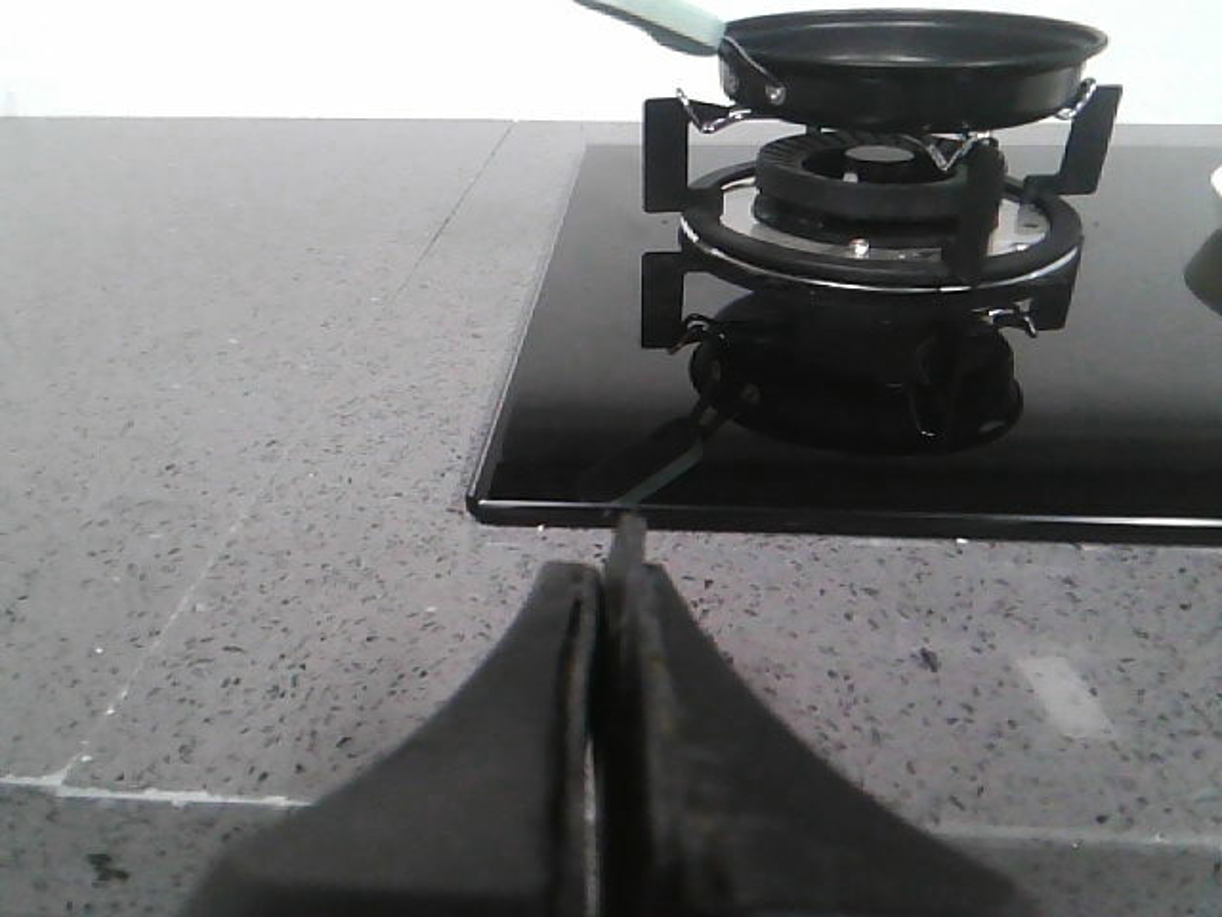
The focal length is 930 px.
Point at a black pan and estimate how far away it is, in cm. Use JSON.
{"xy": [951, 86], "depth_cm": 32.9}
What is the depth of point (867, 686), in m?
0.192
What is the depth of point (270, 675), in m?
0.196
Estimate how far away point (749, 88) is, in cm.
36.6
